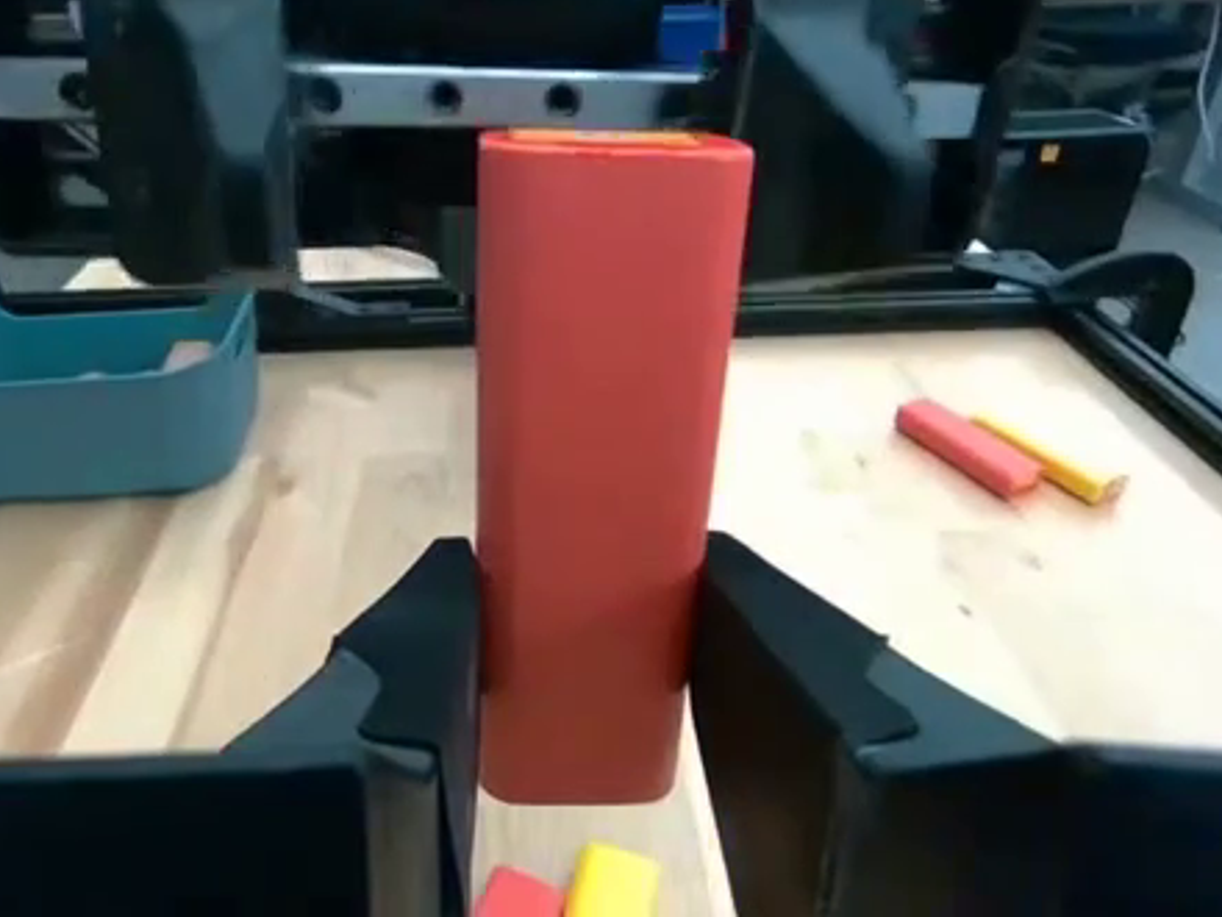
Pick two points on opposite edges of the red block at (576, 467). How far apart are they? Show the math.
Actual span ≈ 2.3 cm
Opposite edges: (478, 466), (714, 470)
Span in pixels = √((714 - 478)² + (470 - 466)²) = 236 px
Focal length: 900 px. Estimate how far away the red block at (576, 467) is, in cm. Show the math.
Distance = focal length · actual span / span in pixels = 900 · 2.3 / 236 = 8.8 cm
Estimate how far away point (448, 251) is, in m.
0.175
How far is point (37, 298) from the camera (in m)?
0.604
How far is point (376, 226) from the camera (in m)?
0.167
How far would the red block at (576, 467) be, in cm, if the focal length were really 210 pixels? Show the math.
Distance = focal length · actual span / span in pixels = 210 · 2.3 / 236 = 2.0 cm
